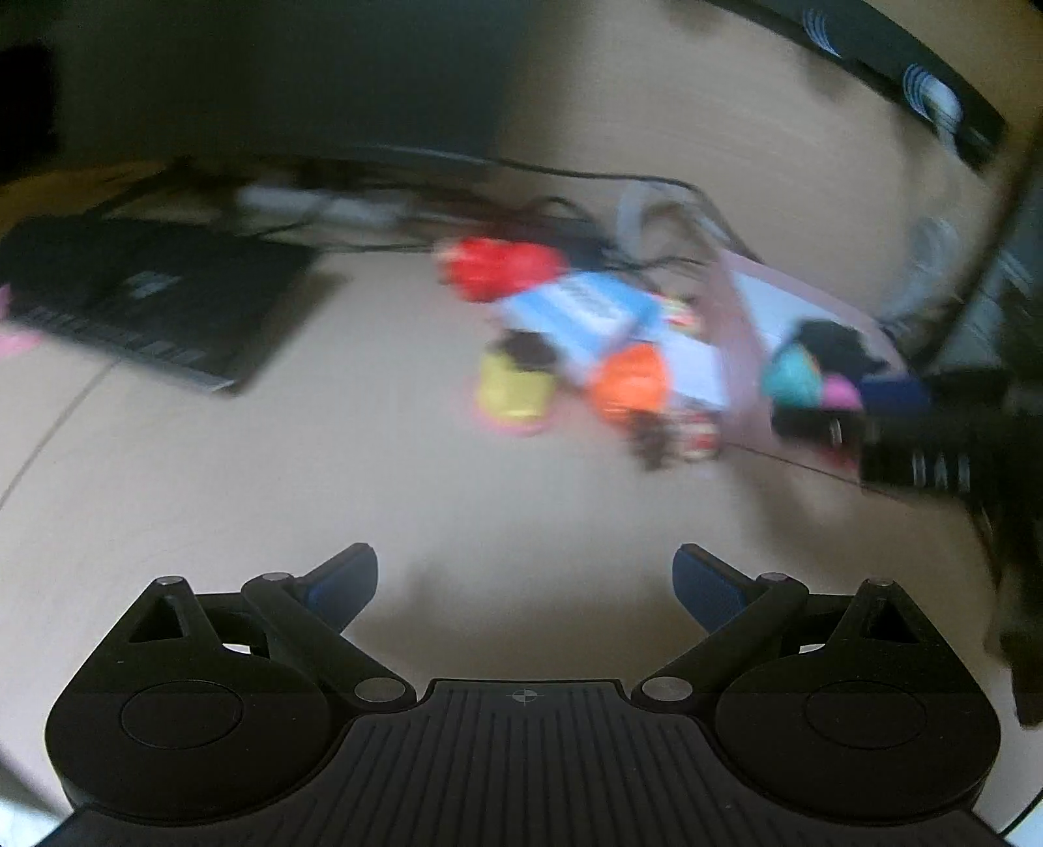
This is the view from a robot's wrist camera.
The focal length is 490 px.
Find the true width of the orange toy at (631,380). -> About 3.7 centimetres
Please compute the straight-line distance between the orange toy at (631,380) and the red toy at (483,269). -> About 13.3 centimetres
